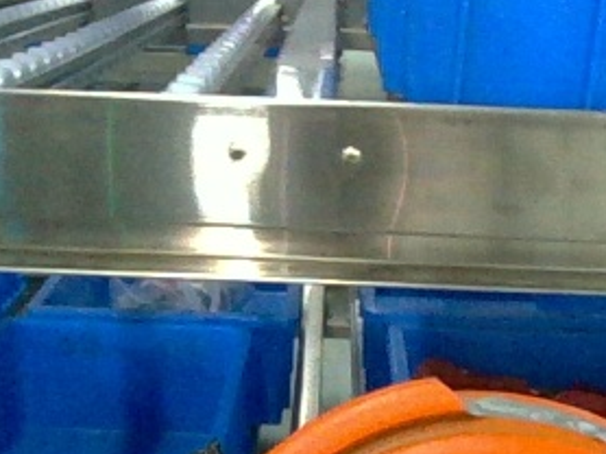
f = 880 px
Q: For this image, determine the depth of pixel (x=445, y=280). Measure in centimetres.
A: 46.9 cm
Q: Which is nearer to us in this shot, pixel (x=602, y=18) or pixel (x=105, y=356)?
A: pixel (x=602, y=18)
Q: Is the camera closer to pixel (x=415, y=407) than to pixel (x=208, y=407)?
A: yes
Q: What is the direct line distance between pixel (x=105, y=356) and pixel (x=415, y=407) (centimetres)?
A: 107.4 cm
Q: How far away does pixel (x=177, y=14) sit from the point where this was shot (centimetres)?
A: 121.4 cm
